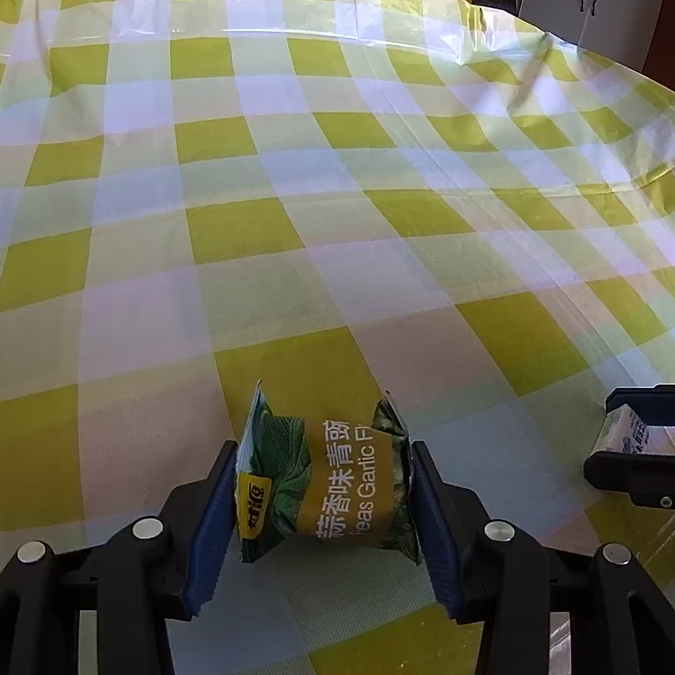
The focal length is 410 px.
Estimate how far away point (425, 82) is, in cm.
35.3
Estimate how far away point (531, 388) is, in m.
0.162
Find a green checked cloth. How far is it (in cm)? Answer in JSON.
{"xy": [109, 204], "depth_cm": 21.0}
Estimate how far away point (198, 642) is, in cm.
9.0
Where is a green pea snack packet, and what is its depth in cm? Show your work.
Location: (332, 480)
Endpoints: (237, 472), (408, 474)
Span in the image = √((408 − 237)² + (474 − 472)²) = 171 px
Physical span ≈ 4.6 cm
Depth = focal length × physical span ÷ span in the image = 410 × 4.6 ÷ 171 = 11.0 cm
